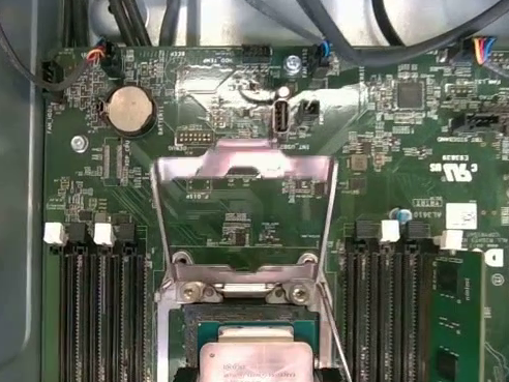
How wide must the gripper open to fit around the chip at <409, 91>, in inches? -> Approximately 0.4 inches.
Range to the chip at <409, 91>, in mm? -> Approximately 179 millimetres.
